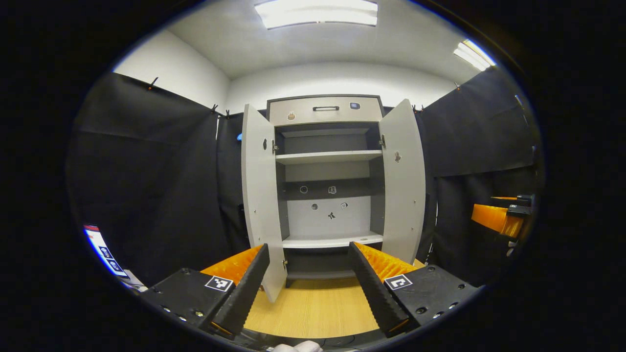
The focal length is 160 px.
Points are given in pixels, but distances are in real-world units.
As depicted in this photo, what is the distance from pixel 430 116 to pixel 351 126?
3.252 ft

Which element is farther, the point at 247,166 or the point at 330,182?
the point at 330,182

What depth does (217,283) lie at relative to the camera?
0.059 m

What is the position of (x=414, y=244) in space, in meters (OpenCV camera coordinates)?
(0.307, 0.225, 0.357)

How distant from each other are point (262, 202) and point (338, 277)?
554mm

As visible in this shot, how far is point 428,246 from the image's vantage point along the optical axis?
92.3cm

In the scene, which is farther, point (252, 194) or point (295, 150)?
point (295, 150)

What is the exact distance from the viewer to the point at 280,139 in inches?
29.65

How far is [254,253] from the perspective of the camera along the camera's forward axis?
0.416 ft

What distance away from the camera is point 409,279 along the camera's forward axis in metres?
0.061

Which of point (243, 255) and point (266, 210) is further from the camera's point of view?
point (266, 210)

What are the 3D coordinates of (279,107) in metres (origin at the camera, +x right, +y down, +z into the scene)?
(-0.153, -0.373, 0.648)

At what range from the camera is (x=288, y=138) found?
847 millimetres

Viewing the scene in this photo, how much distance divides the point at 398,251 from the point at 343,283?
40.9cm

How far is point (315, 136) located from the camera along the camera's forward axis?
84.7 cm

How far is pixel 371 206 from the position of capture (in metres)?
0.806

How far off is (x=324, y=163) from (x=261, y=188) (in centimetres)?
44.2

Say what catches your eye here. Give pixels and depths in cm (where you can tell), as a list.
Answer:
- shoe cabinet (325, 190): 83.4 cm
- wooden floor (313, 308)
